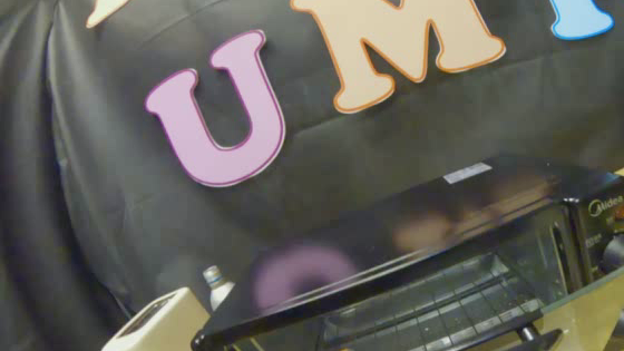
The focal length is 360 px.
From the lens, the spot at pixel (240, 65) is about 71.5 centimeters away.
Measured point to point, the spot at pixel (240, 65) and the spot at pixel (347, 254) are 58.9 centimeters apart.
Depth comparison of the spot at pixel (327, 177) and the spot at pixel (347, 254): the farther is the spot at pixel (327, 177).
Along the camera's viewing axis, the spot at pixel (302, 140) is 70.6 centimeters out.
